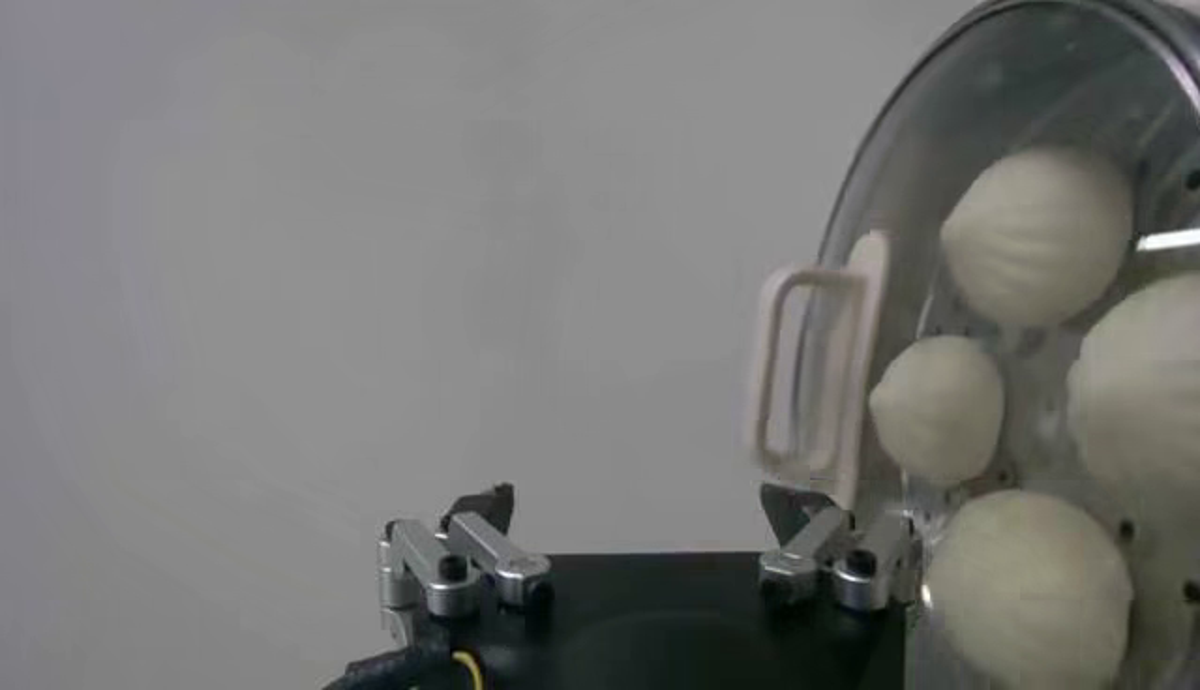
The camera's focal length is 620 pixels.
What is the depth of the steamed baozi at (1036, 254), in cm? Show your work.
Actual size: about 7.5 cm
Edges: (1036, 149), (1036, 325)
Apparent size = 325 - 149 = 176 px
Distance from the camera = focal length * actual size / apparent size = 620 * 7.5 / 176 = 26.4 cm
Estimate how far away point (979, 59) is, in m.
0.269
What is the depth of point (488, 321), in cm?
55.9
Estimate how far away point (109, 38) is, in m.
0.562
